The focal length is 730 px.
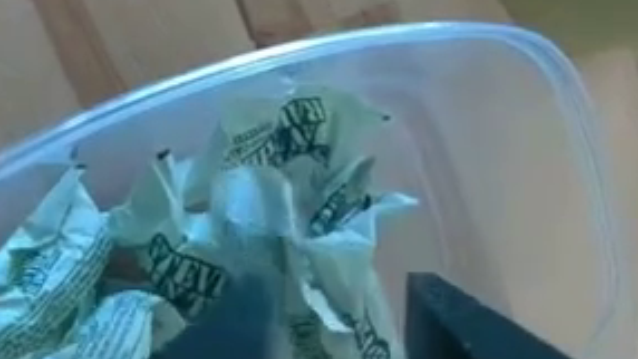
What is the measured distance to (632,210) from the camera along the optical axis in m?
0.233

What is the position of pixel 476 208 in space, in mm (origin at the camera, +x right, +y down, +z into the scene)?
(43, 8, 203)

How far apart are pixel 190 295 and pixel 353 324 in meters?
0.034

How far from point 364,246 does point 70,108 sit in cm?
6.9

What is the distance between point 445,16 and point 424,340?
123 millimetres

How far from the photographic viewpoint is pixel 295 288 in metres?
0.141

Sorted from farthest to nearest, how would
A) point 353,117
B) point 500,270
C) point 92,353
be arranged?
point 500,270, point 353,117, point 92,353

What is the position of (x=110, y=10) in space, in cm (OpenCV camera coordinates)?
(-4.5, -3.7, 15.7)

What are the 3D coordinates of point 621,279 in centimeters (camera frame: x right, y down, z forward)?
(9.4, 3.1, 23.0)

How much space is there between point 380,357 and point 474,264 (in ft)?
0.191

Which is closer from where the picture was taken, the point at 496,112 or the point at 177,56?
the point at 177,56

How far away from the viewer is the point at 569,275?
22.0 centimetres

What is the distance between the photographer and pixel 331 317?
0.469 ft

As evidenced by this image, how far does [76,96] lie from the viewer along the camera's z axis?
0.502 feet

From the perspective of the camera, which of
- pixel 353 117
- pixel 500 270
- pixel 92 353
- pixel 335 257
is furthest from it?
pixel 500 270

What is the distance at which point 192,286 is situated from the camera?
5.50 inches

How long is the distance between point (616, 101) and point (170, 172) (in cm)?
15.1

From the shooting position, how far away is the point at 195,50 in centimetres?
16.6

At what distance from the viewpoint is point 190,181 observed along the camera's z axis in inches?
5.81

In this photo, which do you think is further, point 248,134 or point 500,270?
point 500,270

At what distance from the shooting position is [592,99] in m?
0.225

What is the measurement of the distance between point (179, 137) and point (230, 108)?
1.4 cm

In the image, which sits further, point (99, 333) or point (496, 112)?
point (496, 112)
